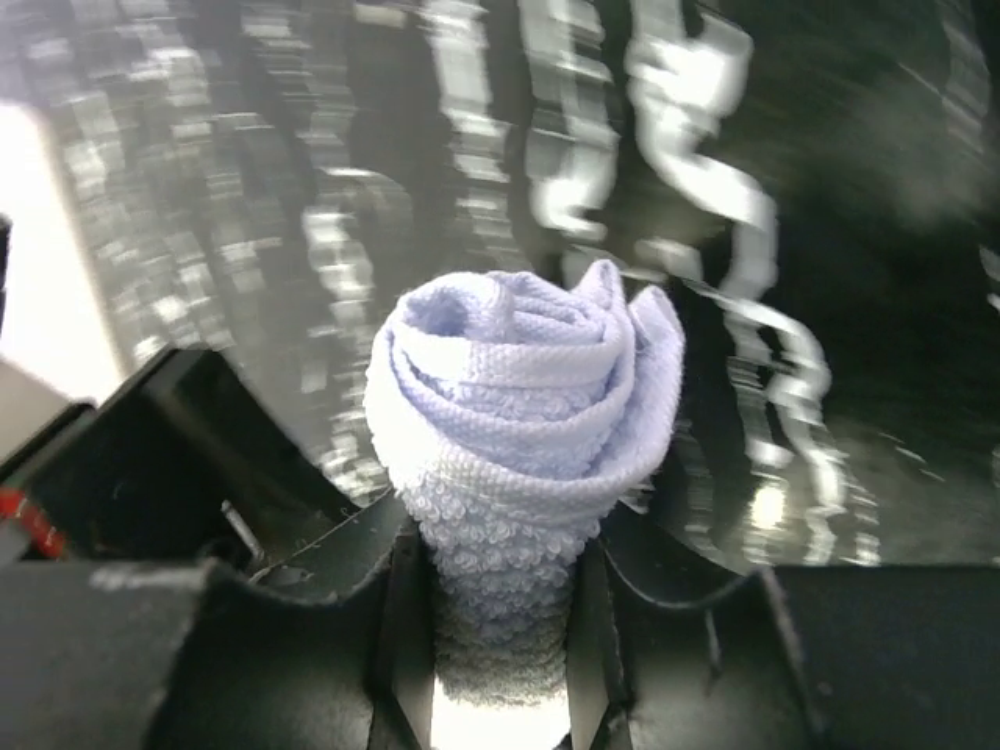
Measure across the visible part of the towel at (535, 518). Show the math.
True span ~ 7.5 cm
Edges: (515, 274), (551, 696)
Span in pixels = sqrt((551 - 515)**2 + (696 - 274)**2) = 424 px
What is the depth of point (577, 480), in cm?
9.2
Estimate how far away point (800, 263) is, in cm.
14.7
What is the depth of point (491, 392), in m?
0.09
